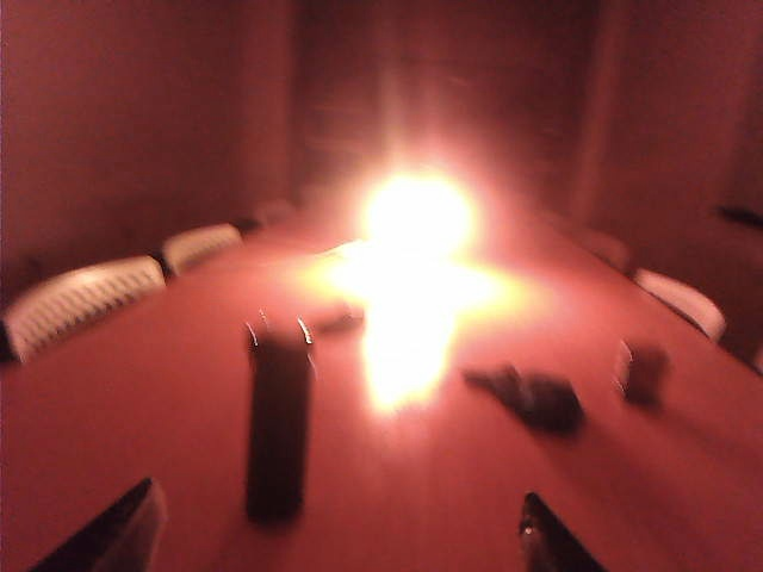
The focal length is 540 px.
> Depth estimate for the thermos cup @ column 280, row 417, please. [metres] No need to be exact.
about 0.57 metres
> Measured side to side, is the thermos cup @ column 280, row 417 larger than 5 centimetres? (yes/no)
yes
